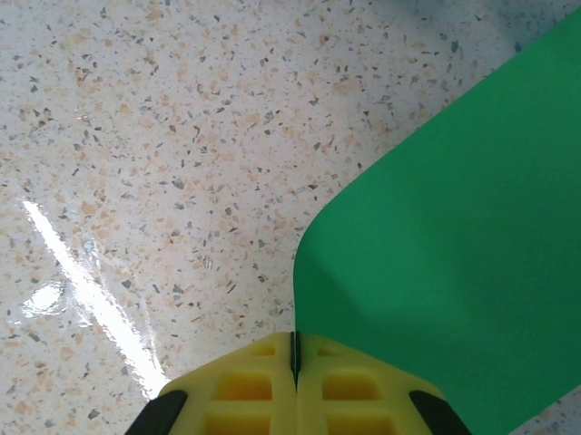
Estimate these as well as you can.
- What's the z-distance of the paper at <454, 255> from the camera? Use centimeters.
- 13.2 cm
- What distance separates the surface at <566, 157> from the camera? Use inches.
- 5.5 in
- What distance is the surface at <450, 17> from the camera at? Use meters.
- 0.140 m
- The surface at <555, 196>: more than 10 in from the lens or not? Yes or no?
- no
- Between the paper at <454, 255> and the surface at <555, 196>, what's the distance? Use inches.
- 2.0 in
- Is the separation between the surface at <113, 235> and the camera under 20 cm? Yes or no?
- yes
